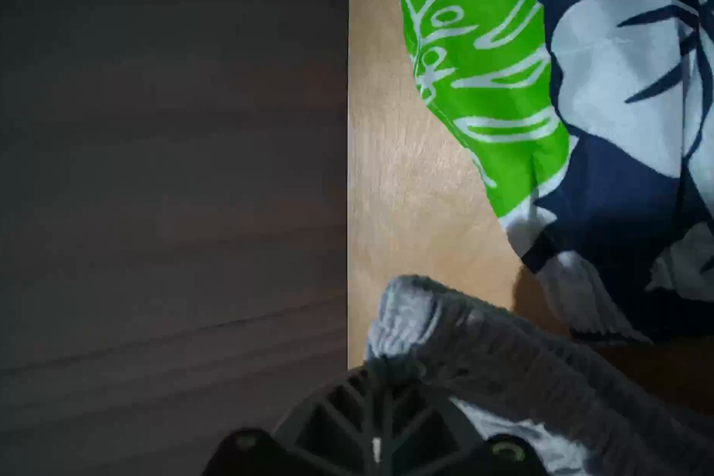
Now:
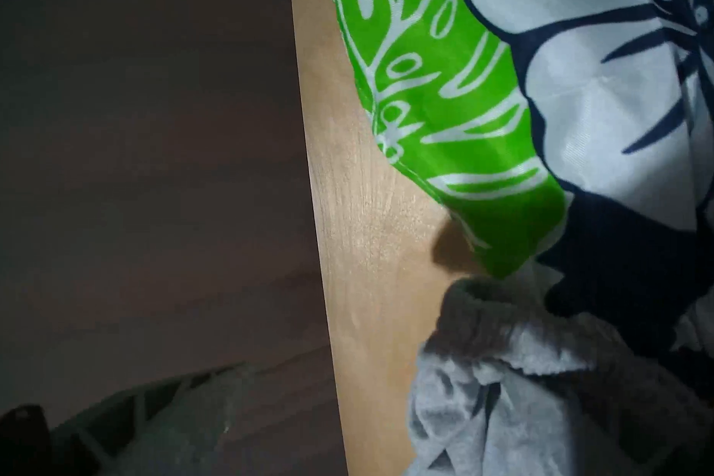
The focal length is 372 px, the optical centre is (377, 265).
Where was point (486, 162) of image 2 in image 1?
[506, 109]
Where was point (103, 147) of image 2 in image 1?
[148, 76]
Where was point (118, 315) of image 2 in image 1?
[145, 240]
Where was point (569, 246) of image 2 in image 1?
[567, 188]
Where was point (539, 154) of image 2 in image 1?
[554, 102]
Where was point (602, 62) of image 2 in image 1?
[618, 26]
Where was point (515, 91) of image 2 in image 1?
[541, 47]
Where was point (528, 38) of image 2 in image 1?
[560, 0]
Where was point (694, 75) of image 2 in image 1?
[694, 49]
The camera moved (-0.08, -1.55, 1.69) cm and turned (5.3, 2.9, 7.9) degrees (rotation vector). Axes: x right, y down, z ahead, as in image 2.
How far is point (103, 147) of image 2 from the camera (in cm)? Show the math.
Same point in image 1: (148, 76)
Lens distortion: too large to triangulate
Depth by eye ≈ 58.0 cm
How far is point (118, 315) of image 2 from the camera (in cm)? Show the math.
Same point in image 1: (145, 240)
Lens distortion: too large to triangulate
Depth by eye ≈ 66.3 cm
